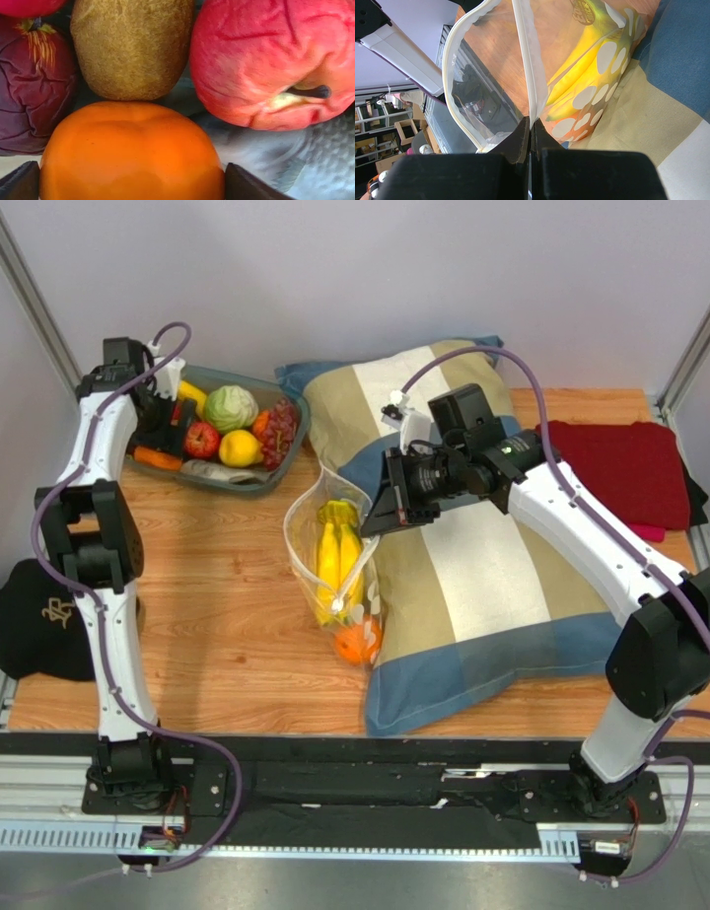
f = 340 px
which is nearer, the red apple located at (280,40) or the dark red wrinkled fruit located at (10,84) The red apple.
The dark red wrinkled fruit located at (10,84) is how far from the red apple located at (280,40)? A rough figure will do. Approx. 0.11 m.
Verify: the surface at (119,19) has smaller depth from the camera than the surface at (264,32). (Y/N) N.
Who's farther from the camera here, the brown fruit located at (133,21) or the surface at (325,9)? The brown fruit located at (133,21).
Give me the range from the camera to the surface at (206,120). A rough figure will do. Approx. 0.18 m.
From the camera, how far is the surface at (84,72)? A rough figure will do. Approx. 0.16 m.
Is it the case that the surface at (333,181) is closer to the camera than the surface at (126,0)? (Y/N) N.
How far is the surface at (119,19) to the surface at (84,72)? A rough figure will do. Approx. 0.03 m.
